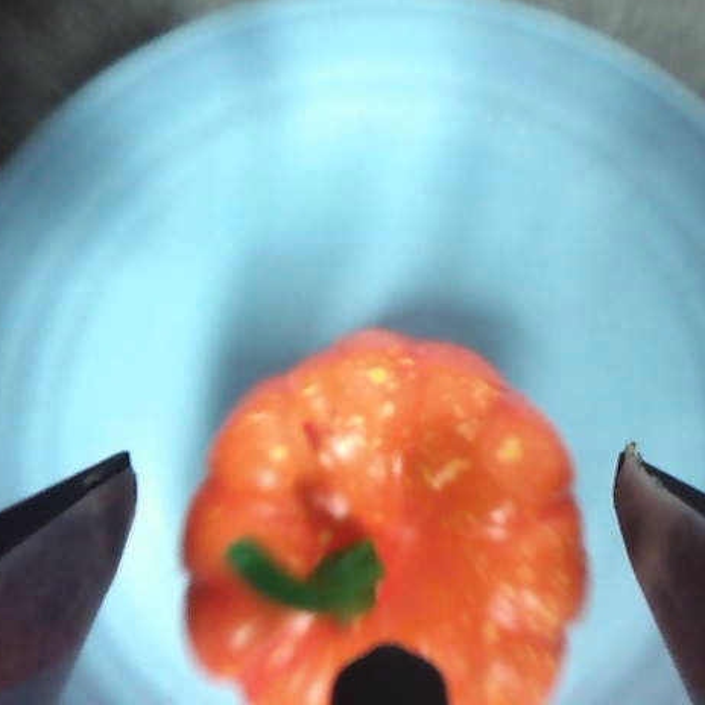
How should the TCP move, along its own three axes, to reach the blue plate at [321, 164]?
0.6 inches left; 2.0 inches up; 2.4 inches forward

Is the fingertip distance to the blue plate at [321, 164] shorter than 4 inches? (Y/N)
Y

